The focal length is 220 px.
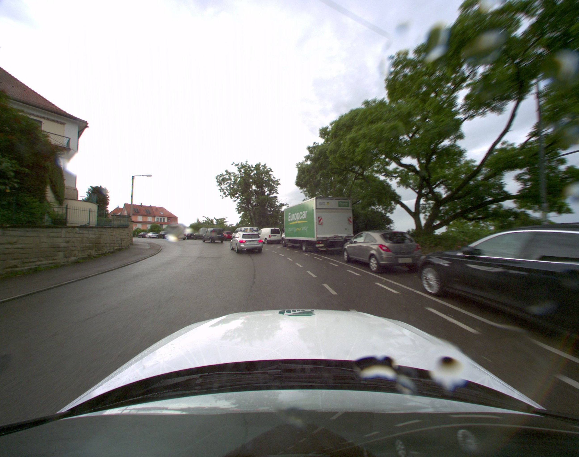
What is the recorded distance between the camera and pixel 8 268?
301 inches

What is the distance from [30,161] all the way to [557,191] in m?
22.5

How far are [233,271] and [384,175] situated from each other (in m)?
14.3

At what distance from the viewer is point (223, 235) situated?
27.0 metres

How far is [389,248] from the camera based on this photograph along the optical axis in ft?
23.8

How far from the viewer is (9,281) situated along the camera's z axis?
7.13 meters

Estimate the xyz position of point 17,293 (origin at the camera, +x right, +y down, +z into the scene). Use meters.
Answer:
(-7.59, 1.79, 5.95)

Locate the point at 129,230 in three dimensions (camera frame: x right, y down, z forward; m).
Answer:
(-14.60, 0.27, 19.31)

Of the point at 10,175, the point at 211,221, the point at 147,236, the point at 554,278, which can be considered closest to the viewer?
the point at 554,278

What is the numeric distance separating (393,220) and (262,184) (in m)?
20.7

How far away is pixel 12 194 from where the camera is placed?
28.1 ft

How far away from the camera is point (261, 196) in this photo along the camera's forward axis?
33.6 meters

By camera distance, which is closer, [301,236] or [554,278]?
[554,278]

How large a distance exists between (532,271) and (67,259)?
51.4 ft

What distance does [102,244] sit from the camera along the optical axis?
13.2 m

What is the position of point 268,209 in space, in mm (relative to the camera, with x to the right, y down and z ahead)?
(-3913, -2681, 33233)

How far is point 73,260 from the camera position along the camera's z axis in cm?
1063

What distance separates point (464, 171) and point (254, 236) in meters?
13.8

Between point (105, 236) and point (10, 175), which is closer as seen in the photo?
point (10, 175)

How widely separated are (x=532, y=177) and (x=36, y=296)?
18.4 metres

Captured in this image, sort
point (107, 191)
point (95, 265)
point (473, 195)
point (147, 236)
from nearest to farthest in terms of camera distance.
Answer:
point (95, 265) < point (473, 195) < point (107, 191) < point (147, 236)

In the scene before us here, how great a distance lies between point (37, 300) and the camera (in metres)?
5.50

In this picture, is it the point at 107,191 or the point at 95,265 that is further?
the point at 107,191
